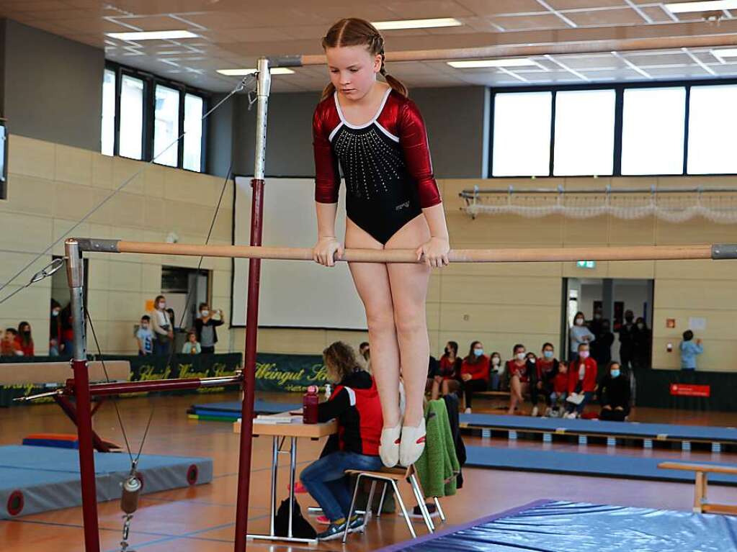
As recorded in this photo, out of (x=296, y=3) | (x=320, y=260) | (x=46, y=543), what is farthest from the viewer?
(x=296, y=3)

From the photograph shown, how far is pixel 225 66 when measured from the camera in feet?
70.4

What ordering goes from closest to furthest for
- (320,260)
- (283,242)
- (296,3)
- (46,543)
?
1. (320,260)
2. (46,543)
3. (296,3)
4. (283,242)

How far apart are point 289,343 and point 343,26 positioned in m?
20.4

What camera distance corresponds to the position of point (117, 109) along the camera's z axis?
2116cm

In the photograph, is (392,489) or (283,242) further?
(283,242)

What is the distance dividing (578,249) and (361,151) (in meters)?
1.01

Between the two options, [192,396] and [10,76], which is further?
[192,396]

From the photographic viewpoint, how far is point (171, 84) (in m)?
22.8

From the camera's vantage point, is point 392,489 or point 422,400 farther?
point 392,489

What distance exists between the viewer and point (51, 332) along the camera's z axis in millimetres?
19096

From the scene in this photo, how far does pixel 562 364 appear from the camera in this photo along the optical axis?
18202mm

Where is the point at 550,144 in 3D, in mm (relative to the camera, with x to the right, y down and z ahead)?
(4066, -2952, 22295)

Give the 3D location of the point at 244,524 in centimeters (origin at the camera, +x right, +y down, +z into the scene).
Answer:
(-70, 141, 566)

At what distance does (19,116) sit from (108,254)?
3224 mm

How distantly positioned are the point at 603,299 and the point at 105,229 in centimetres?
1085

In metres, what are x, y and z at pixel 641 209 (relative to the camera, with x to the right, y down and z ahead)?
(5.68, -1.38, 20.72)

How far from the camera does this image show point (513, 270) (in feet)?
73.4

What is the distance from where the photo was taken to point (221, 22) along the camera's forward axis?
17.9 meters

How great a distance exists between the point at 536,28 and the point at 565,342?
7.65m

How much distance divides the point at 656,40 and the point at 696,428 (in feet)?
39.3

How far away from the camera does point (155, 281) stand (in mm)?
21658

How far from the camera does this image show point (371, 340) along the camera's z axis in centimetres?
422
